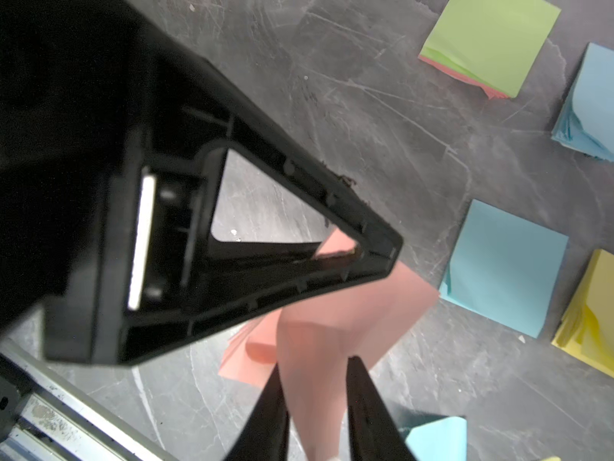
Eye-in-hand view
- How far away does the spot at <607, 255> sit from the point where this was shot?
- 18.9 cm
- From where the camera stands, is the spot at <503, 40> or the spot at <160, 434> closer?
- the spot at <503, 40>
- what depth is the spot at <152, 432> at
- 22.5 cm
